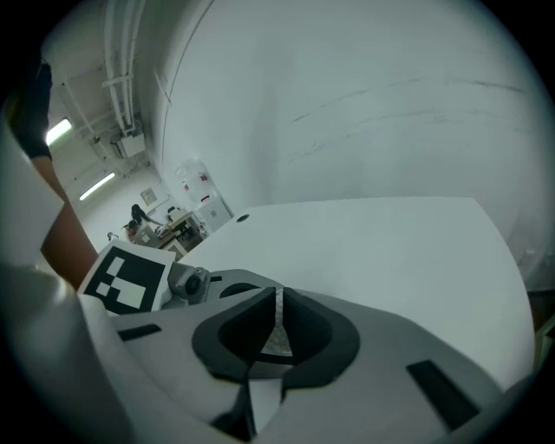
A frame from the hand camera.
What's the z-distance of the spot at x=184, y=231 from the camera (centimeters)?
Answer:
379.1
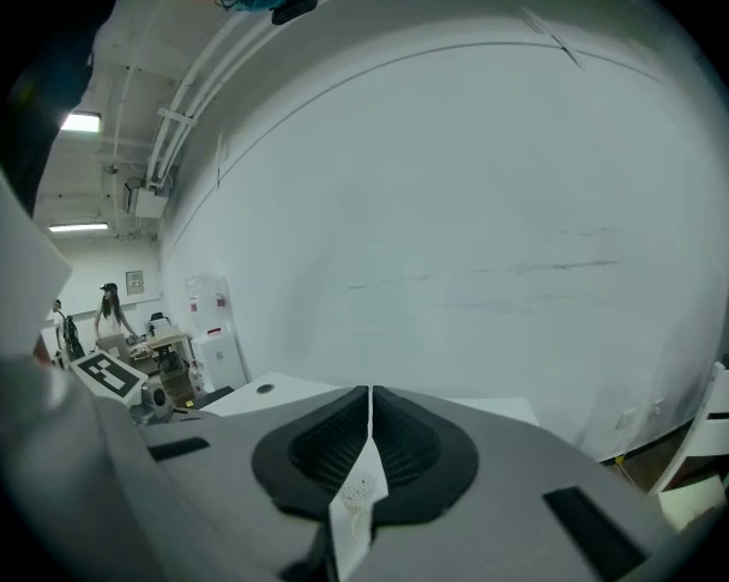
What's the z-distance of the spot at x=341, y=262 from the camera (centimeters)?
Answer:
72.0
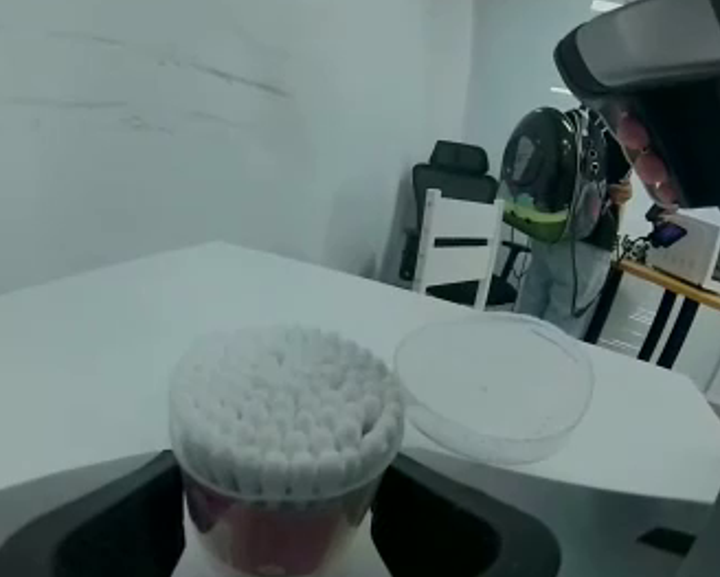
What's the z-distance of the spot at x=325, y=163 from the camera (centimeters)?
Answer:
106.9
